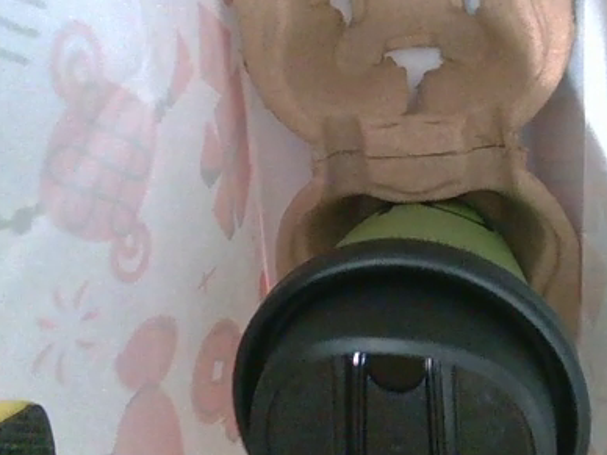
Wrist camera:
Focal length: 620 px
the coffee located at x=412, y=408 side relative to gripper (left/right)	right
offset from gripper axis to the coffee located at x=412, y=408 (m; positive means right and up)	[0.015, -0.030]
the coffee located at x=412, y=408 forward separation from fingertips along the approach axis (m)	0.035
